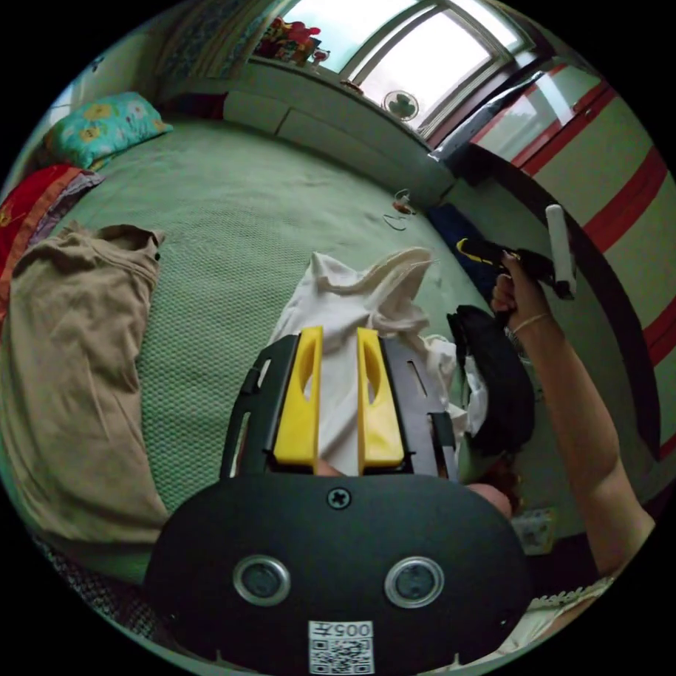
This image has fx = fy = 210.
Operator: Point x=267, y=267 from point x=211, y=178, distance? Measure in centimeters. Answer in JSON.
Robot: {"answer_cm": 36.6}
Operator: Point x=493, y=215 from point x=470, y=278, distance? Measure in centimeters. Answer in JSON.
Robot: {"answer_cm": 56.3}
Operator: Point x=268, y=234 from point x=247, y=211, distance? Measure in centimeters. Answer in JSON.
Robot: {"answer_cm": 8.7}
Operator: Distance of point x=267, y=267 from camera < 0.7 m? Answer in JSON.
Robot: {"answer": true}
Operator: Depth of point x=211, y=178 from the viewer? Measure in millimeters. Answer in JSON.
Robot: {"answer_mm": 391}
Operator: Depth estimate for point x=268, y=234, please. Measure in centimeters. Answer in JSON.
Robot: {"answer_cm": 38.4}
